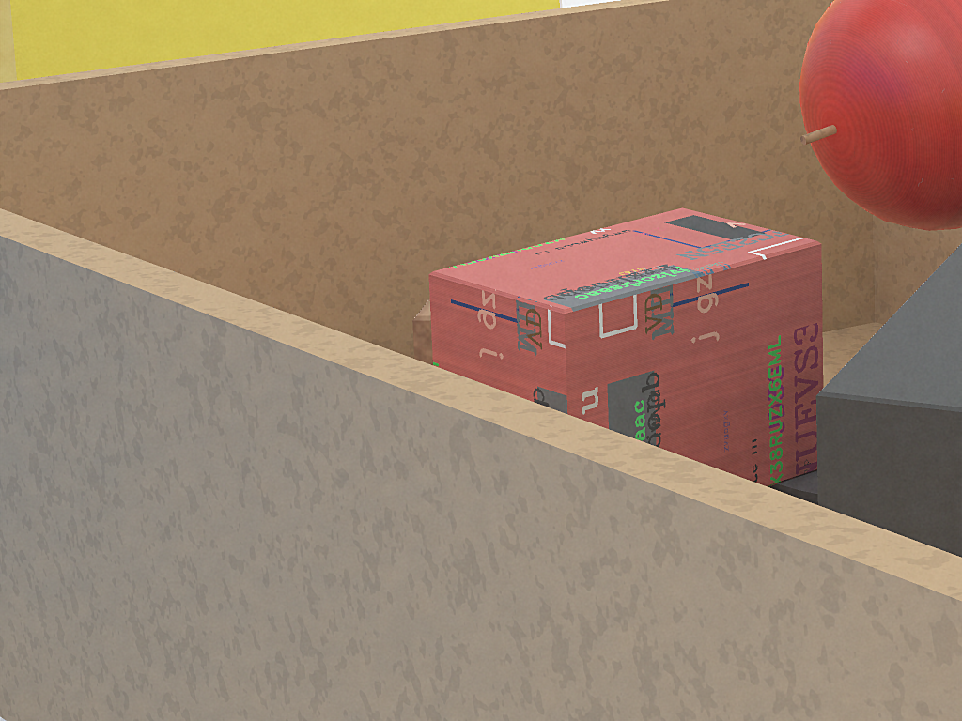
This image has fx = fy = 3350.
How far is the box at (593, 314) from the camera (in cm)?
86.6
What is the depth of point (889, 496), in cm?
74.3
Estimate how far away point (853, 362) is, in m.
0.758
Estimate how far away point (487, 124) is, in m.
1.029
